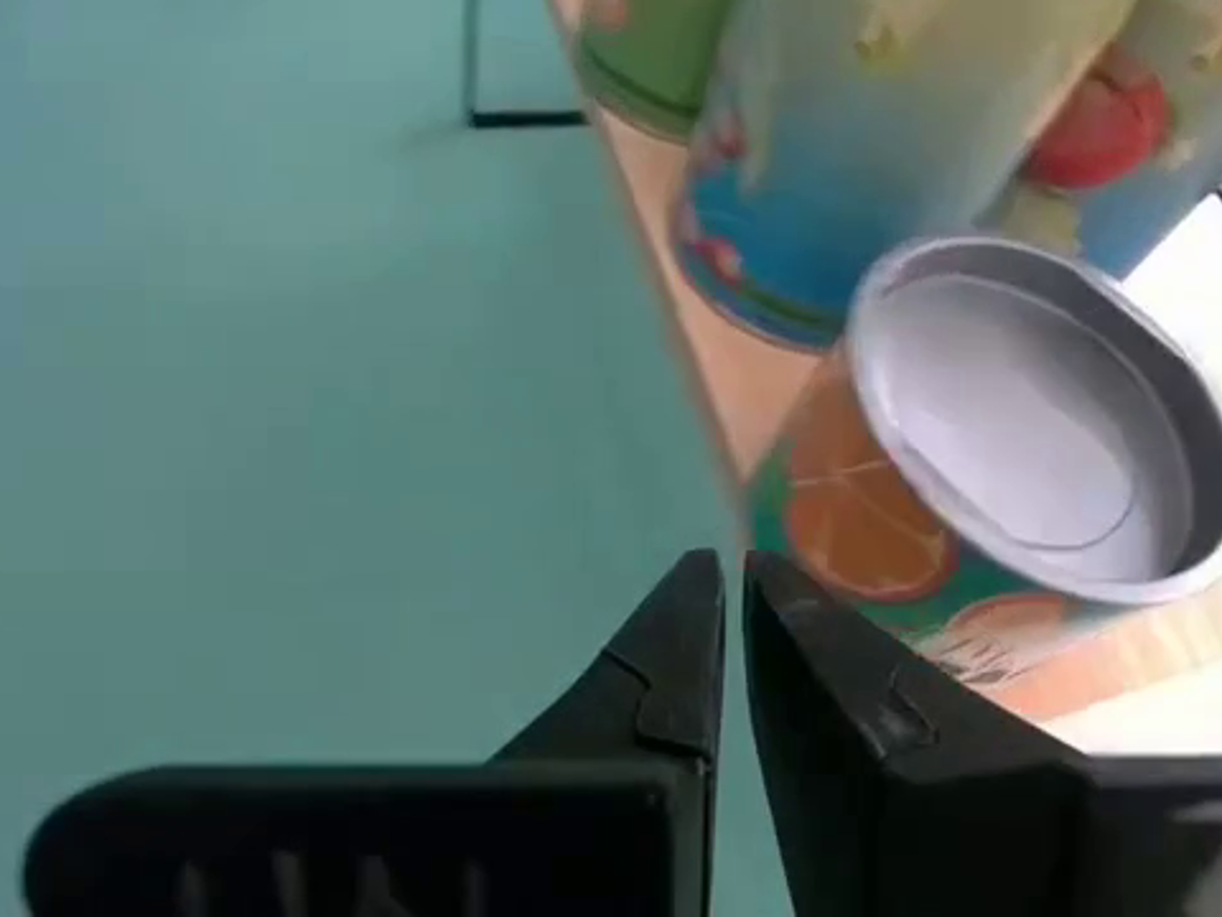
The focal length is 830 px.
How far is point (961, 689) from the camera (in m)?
0.069
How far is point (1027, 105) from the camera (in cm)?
13.8
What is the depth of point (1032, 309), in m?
0.139
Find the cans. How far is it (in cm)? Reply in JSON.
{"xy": [1045, 447], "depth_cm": 12.7}
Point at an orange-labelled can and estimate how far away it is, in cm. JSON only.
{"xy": [1006, 485], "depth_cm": 12.2}
